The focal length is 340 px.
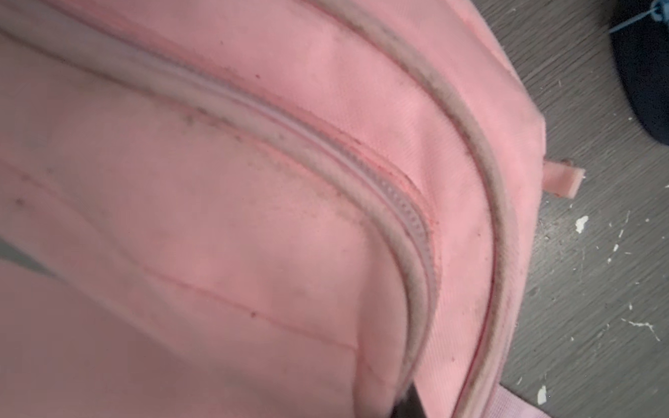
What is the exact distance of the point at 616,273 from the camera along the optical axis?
20.2cm

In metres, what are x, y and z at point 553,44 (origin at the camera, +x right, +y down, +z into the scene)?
(0.132, -0.092, 0.187)

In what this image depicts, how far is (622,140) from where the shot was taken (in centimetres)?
19.3

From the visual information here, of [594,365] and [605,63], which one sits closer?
[605,63]

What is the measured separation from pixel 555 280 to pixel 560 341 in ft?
0.122

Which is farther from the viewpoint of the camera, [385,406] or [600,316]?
[600,316]

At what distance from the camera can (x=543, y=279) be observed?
20.2 centimetres

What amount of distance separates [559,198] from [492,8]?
11.4cm

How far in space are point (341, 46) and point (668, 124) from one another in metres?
0.207

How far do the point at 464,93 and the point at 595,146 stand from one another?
14.4cm

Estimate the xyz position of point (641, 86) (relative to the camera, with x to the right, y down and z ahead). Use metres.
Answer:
(0.179, -0.066, 0.178)

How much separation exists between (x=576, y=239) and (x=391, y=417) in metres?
0.186

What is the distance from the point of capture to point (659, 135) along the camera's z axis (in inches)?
7.34

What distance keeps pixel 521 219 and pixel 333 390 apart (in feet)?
0.282

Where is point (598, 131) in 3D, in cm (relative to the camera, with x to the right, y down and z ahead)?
(16.4, -4.5, 19.3)

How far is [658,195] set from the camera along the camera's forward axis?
0.647ft

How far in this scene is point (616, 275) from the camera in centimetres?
20.2

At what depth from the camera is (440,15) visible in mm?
111

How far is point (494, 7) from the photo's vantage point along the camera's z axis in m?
0.185

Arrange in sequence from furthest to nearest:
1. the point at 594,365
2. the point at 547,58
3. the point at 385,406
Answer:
the point at 594,365 → the point at 547,58 → the point at 385,406

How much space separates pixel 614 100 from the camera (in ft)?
0.625

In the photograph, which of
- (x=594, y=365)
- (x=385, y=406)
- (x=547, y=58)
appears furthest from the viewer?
(x=594, y=365)
